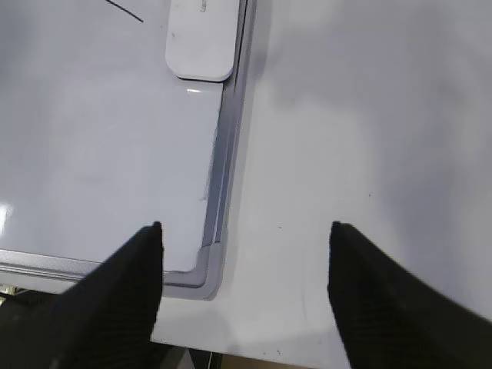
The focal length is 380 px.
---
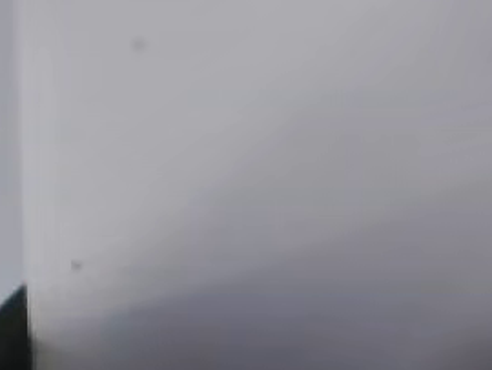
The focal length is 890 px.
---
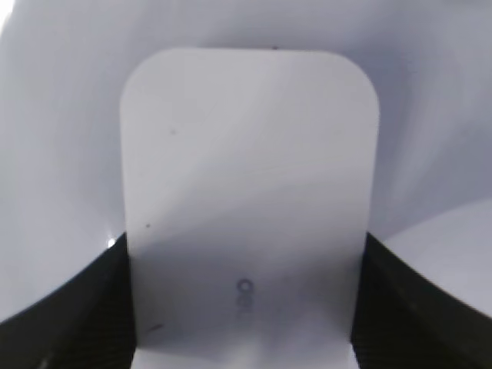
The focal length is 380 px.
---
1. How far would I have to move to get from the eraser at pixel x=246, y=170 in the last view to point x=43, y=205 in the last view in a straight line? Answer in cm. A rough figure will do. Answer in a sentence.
The actual distance between the eraser at pixel x=246, y=170 in the last view and point x=43, y=205 in the last view is close to 7 cm.
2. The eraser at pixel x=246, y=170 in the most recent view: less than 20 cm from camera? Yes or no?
yes
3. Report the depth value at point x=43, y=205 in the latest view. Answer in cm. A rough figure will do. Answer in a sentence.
The range from the camera to point x=43, y=205 in the latest view is 12 cm.
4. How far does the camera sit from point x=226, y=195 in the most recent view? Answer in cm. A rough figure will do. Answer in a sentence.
From where the picture was taken, point x=226, y=195 in the most recent view is about 9 cm away.
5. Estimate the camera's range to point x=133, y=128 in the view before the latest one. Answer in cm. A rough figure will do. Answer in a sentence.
From where the picture was taken, point x=133, y=128 in the view before the latest one is about 9 cm away.
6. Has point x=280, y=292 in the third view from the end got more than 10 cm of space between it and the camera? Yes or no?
yes
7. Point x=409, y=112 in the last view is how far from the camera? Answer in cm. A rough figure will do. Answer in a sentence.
Seen from the camera, point x=409, y=112 in the last view lies at a depth of 10 cm.
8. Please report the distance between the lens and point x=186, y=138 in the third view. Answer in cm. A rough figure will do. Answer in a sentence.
The depth of point x=186, y=138 in the third view is 9 cm.
